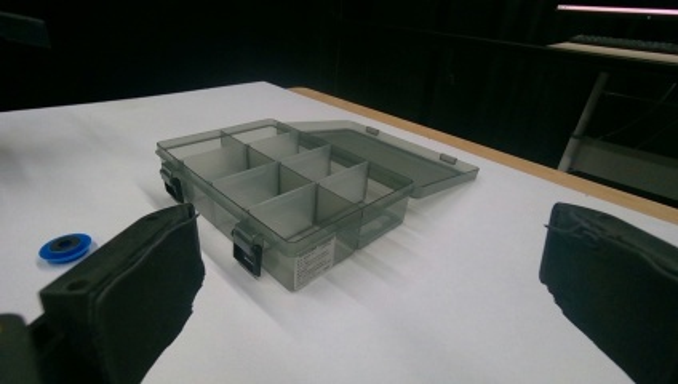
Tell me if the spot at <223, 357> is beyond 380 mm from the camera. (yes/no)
no
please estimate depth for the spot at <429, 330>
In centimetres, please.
~20.6 cm
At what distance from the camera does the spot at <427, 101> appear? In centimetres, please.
~157.1 cm
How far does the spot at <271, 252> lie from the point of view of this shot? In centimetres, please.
~22.2 cm
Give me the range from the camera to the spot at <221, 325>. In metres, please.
~0.198 m
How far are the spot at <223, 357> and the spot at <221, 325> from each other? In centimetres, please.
~2.1 cm
